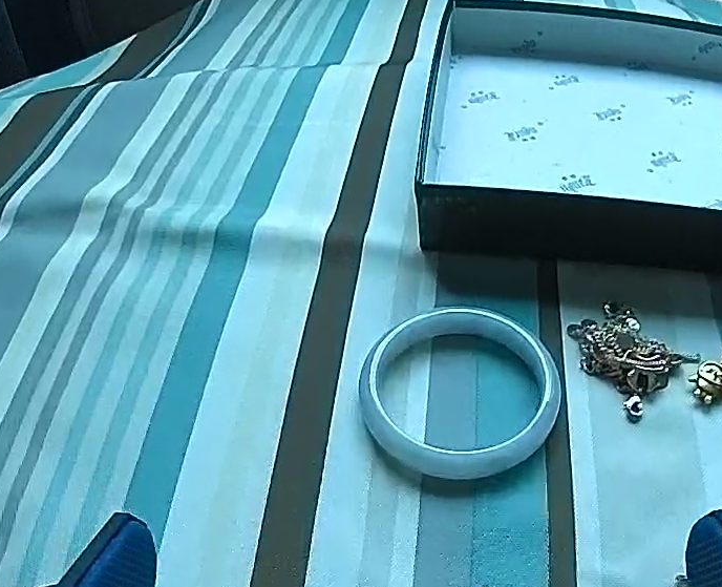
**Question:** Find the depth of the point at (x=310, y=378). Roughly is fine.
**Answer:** 23 centimetres or so.

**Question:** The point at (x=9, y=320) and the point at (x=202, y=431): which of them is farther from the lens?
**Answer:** It would be the point at (x=9, y=320).

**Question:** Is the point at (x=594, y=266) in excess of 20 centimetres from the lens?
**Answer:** yes

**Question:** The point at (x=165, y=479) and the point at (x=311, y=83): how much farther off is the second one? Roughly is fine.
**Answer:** By about 17 centimetres.

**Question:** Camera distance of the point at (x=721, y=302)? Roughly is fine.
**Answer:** That's 24 centimetres.

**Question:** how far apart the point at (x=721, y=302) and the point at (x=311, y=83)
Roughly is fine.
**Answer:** They're about 27 centimetres apart.

